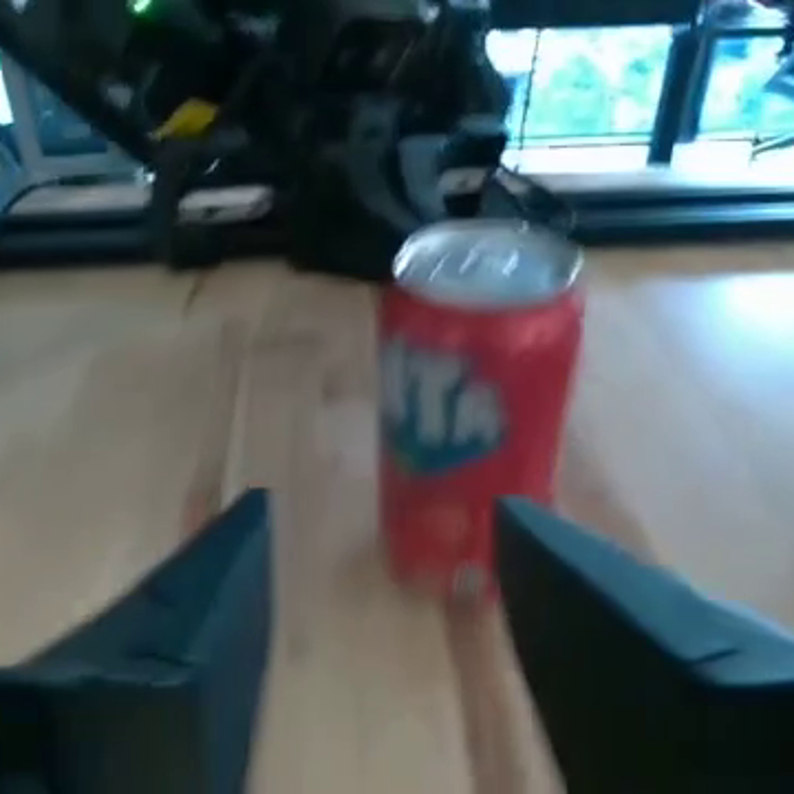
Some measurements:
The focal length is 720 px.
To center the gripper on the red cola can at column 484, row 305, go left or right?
Right
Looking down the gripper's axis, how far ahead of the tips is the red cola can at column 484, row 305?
99 millimetres
